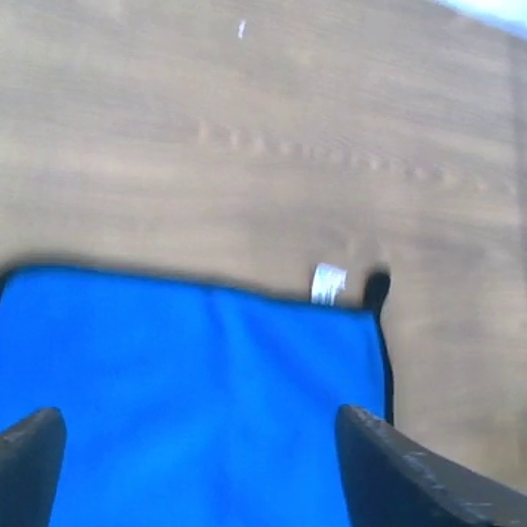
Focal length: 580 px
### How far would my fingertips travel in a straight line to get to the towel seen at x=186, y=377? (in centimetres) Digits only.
19.5

